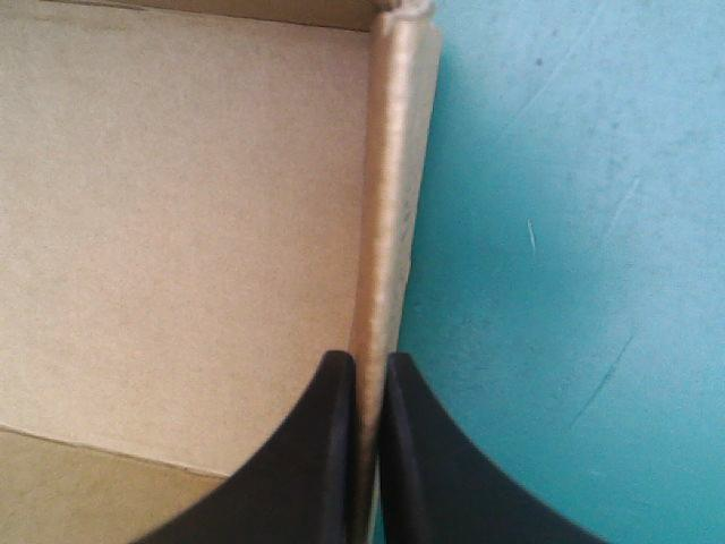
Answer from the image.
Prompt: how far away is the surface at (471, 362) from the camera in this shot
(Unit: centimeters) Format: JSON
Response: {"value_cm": 20.0}

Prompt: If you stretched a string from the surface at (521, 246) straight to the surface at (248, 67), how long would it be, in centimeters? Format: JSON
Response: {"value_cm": 10.9}

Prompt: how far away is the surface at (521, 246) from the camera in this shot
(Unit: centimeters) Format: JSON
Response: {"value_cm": 18.8}

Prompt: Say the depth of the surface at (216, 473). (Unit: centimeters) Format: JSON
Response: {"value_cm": 22.3}

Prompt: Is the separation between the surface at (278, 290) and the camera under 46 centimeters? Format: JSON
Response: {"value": true}

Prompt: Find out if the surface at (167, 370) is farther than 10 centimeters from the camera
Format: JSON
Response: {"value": true}

